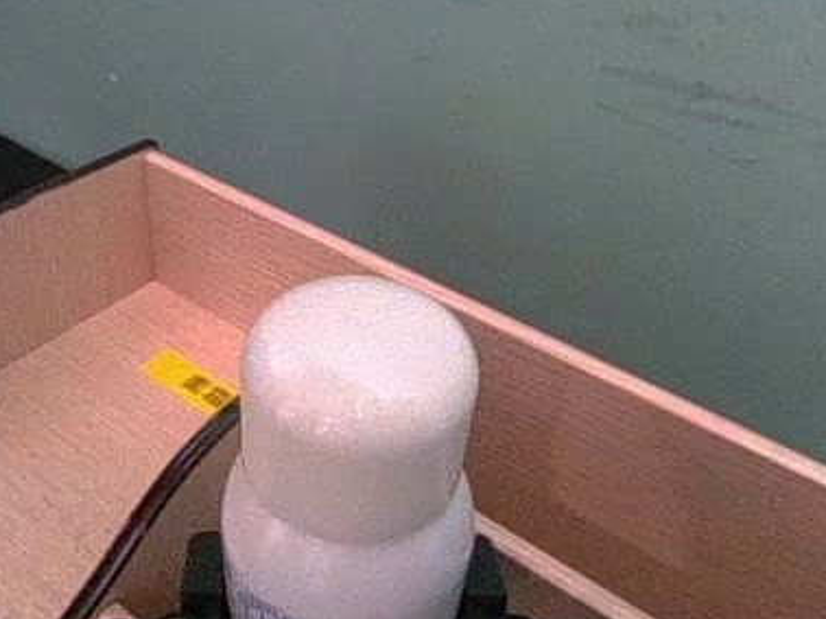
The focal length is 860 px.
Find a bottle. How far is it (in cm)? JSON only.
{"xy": [346, 497], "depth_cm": 11.5}
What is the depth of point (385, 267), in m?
0.246
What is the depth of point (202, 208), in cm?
28.7
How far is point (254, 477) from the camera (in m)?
0.126
